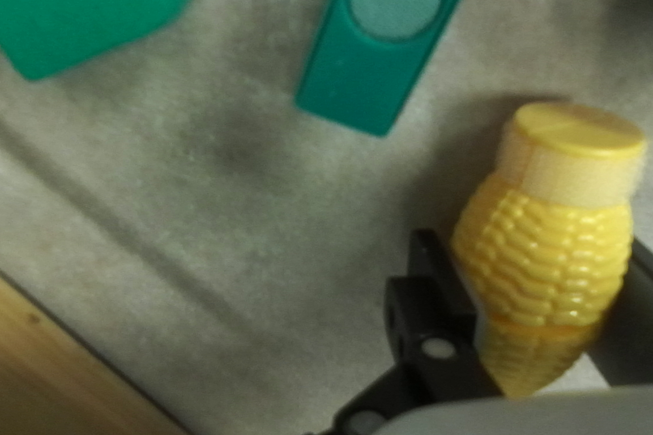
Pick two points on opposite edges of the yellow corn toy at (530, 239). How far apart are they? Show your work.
Physical size: about 3.6 cm
Opposite edges: (465, 207), (620, 284)
Size in the image = sqrt((620 - 465)^2 + (284 - 207)^2) = 173 px
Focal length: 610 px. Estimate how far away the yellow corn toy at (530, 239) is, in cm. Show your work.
Distance from the camera = focal length * physical size / size in the image = 610 * 3.6 / 173 = 12.7 cm
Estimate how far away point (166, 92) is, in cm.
14.3
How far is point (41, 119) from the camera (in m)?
0.151
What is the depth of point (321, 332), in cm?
19.3
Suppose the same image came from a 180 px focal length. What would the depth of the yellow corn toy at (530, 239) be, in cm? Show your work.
Distance from the camera = focal length * physical size / size in the image = 180 * 3.6 / 173 = 3.7 cm
